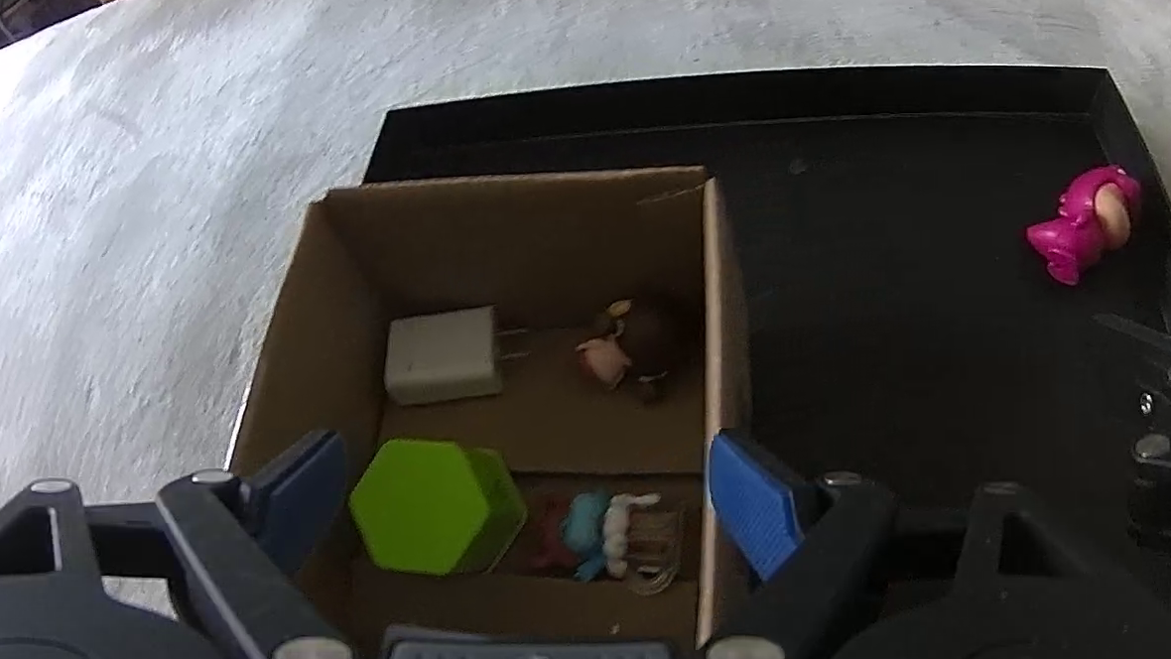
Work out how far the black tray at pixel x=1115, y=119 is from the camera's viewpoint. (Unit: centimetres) 28 centimetres
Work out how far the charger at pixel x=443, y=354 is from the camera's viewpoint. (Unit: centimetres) 29 centimetres
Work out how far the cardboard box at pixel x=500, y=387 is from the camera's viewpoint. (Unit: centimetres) 29 centimetres
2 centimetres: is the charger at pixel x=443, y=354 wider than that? Yes
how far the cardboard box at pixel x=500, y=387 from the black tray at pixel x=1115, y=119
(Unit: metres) 0.33 metres
